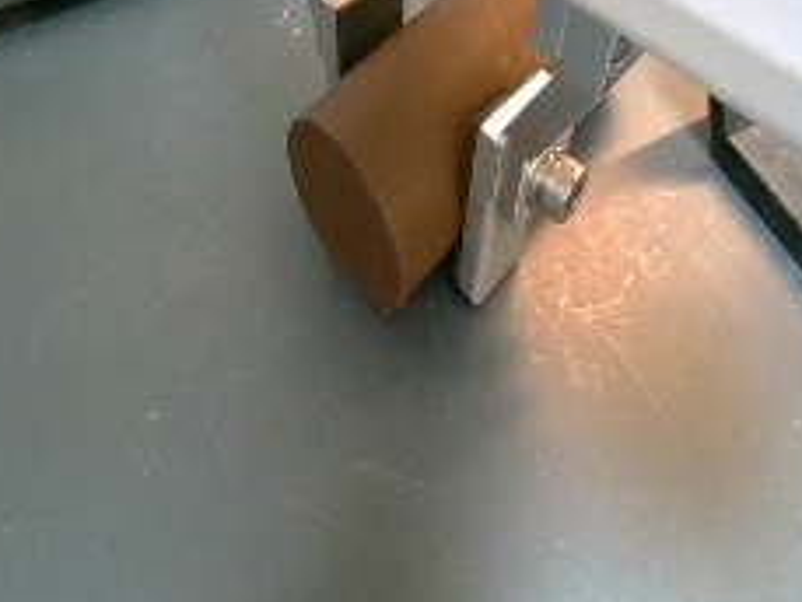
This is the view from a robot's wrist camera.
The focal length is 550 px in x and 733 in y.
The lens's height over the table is 11.6 cm.
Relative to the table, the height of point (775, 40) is 8.1 cm.
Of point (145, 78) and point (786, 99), point (145, 78) is lower.
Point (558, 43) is 5.1 cm above the table.
